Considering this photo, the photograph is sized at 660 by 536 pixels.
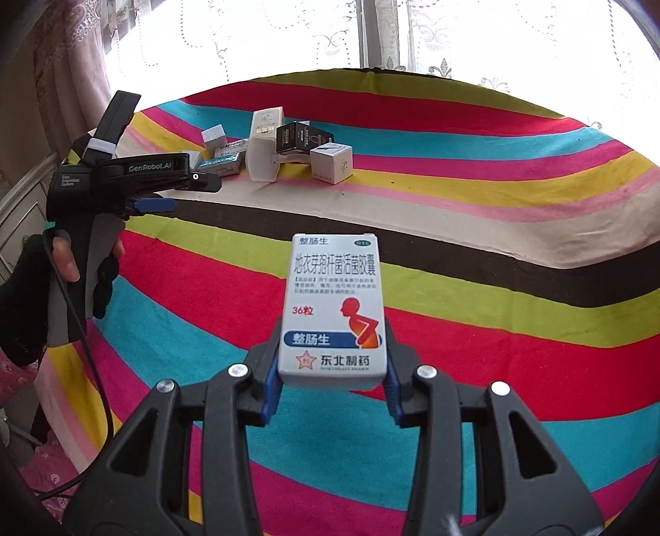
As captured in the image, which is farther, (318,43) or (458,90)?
(318,43)

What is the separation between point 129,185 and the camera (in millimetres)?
139

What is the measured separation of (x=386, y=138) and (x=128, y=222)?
1.445 feet

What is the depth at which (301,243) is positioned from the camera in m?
0.116

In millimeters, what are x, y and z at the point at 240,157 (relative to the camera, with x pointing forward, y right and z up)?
(375, -154, 162)

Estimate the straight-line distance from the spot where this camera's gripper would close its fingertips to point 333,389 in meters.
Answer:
0.042

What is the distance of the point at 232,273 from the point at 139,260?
142 mm

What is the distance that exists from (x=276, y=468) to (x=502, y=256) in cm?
24.6

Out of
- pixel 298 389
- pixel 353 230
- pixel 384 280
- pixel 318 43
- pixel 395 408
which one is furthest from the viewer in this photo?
pixel 318 43

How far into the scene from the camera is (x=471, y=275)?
190 mm

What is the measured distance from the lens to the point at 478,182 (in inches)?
11.01

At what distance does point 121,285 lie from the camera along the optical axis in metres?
0.204

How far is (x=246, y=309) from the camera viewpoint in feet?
0.595

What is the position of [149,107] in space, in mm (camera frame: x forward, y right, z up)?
(362, -396, 319)

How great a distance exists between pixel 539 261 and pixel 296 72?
0.480 m

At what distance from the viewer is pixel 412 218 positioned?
9.90 inches

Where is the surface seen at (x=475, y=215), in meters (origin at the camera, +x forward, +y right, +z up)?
(0.251, 0.159, 0.046)

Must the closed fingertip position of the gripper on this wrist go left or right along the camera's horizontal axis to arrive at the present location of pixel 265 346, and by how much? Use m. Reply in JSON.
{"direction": "left", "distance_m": 0.028}

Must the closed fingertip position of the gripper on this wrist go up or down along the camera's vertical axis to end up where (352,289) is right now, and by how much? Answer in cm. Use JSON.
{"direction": "up", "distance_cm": 2.3}

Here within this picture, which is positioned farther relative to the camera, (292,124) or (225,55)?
(225,55)

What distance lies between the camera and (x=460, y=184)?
28.7cm

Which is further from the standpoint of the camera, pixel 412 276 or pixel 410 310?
pixel 412 276

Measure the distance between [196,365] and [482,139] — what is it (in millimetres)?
445

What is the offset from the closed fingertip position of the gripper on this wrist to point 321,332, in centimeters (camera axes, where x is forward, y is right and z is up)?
(-3.8, -0.6, 0.8)

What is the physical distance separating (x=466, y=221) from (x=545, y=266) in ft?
0.328

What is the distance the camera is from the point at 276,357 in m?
0.087

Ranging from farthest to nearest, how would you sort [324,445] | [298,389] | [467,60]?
[467,60], [298,389], [324,445]
